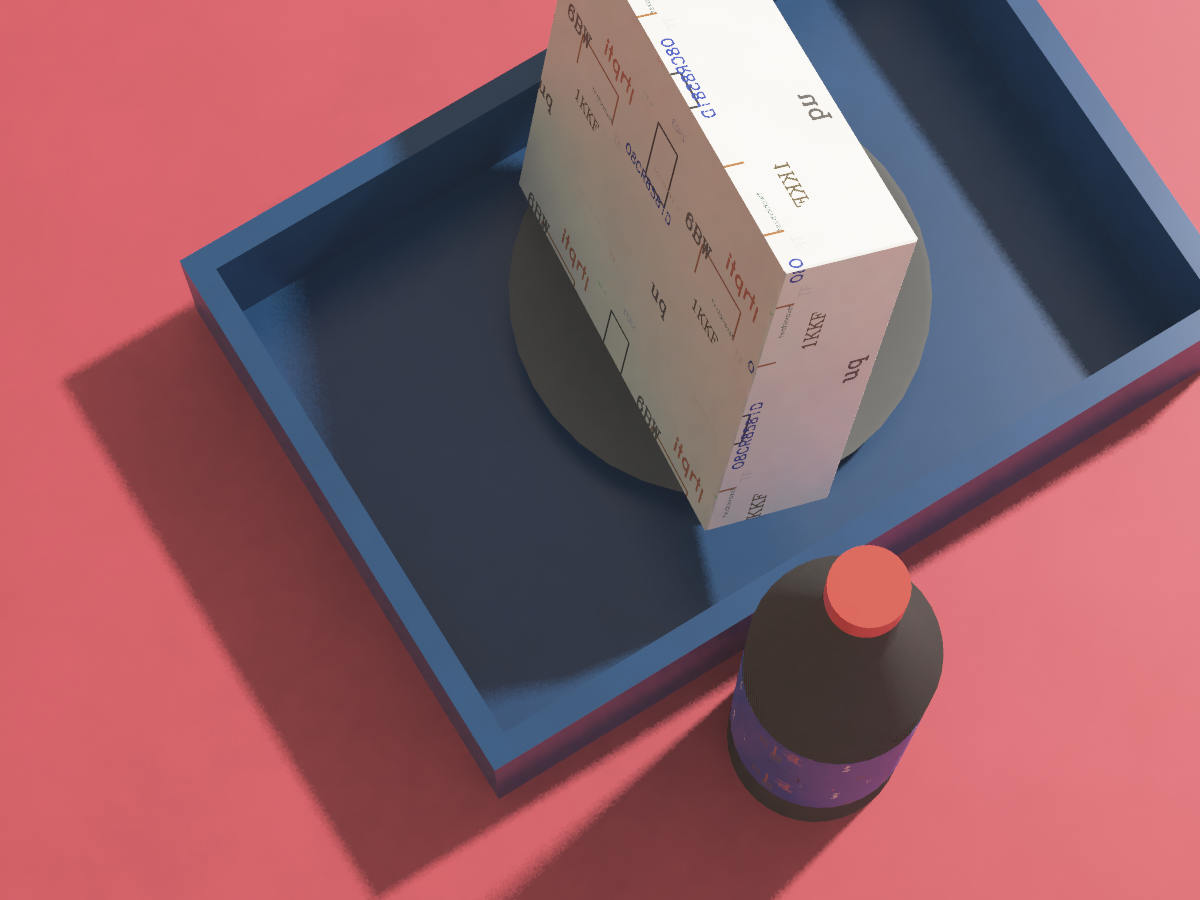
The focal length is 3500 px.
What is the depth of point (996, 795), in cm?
152.3
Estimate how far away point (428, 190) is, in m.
1.571
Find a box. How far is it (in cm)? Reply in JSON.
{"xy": [717, 238], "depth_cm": 137.6}
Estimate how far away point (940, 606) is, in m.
1.544
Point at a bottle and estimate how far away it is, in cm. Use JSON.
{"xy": [833, 684], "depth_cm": 130.8}
